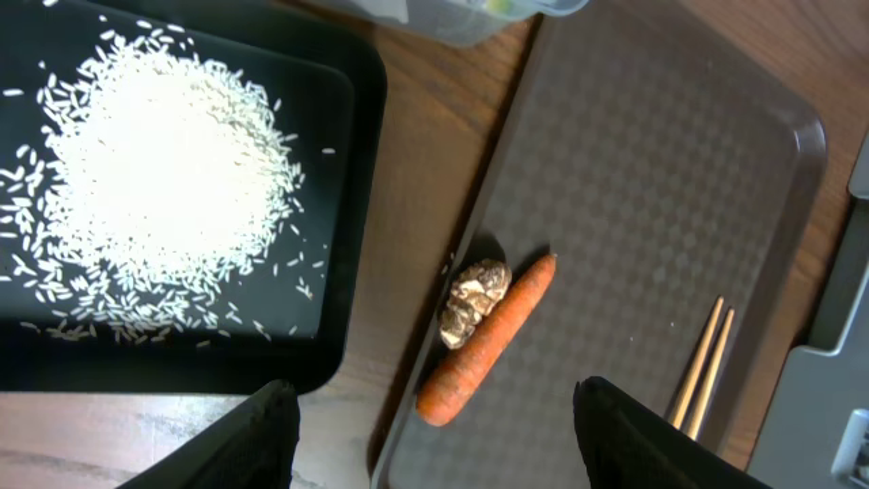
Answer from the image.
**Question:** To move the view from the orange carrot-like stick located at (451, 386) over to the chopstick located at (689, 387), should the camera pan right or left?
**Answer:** right

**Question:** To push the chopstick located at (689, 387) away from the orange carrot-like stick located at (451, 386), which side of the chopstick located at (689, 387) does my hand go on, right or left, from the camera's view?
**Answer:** left

